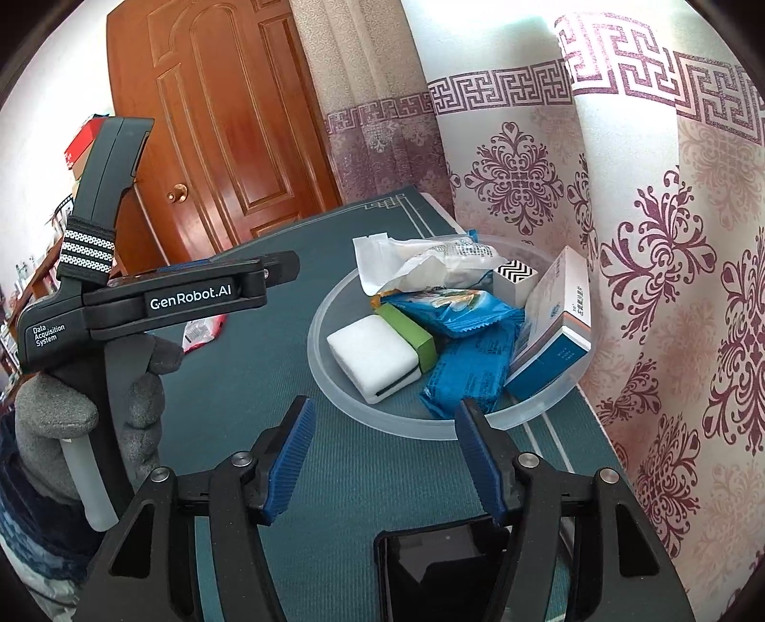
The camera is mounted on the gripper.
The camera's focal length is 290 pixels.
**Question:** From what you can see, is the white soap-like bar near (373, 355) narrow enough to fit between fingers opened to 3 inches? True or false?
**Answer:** True

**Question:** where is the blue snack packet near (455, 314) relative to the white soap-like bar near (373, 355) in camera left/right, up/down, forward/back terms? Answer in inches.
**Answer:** Right 2.1 inches, up 1.1 inches, back 0.5 inches

